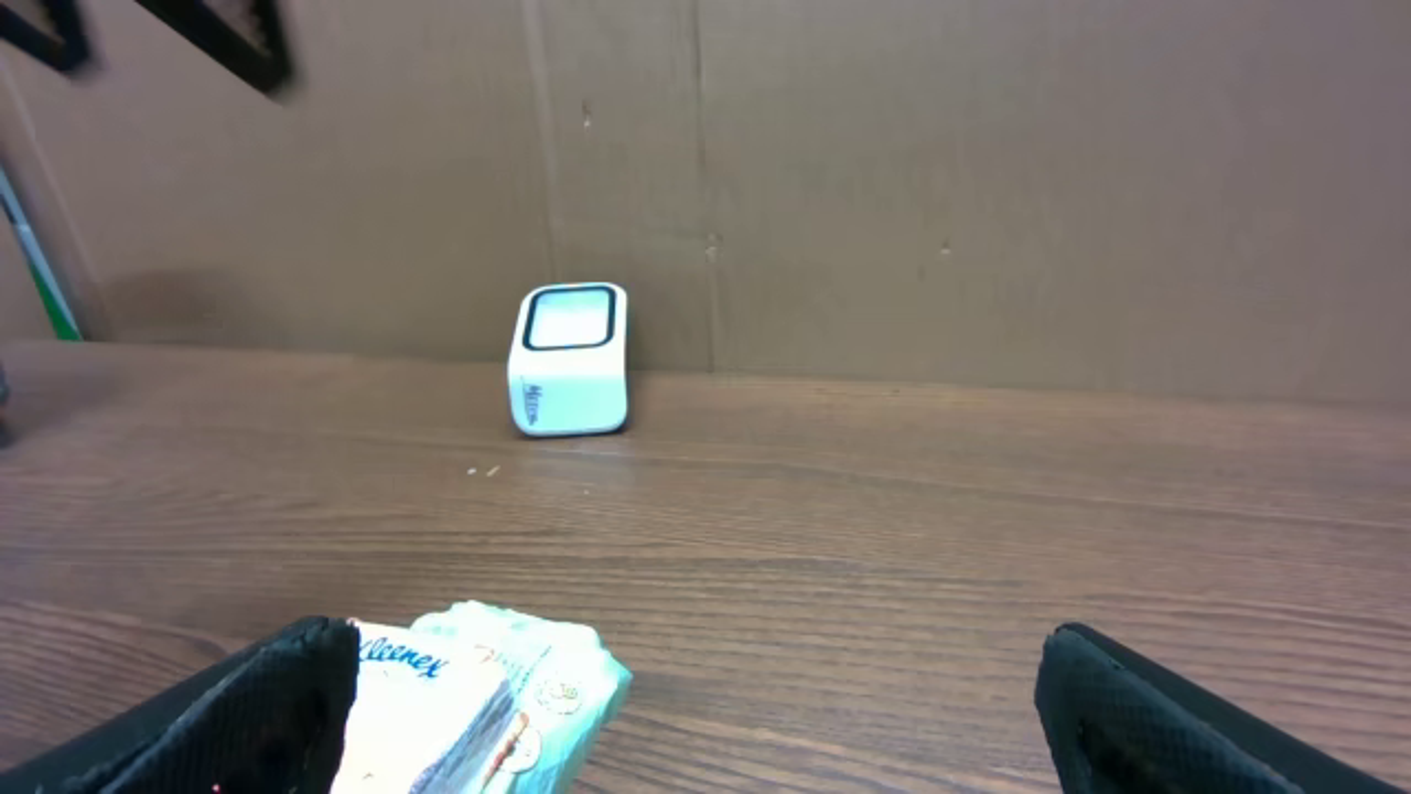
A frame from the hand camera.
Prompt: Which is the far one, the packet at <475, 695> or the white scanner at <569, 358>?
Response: The white scanner.

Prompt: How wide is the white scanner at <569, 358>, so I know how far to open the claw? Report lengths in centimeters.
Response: Approx. 9.1 centimeters.

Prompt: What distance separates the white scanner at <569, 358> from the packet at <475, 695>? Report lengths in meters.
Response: Approx. 0.390 meters.

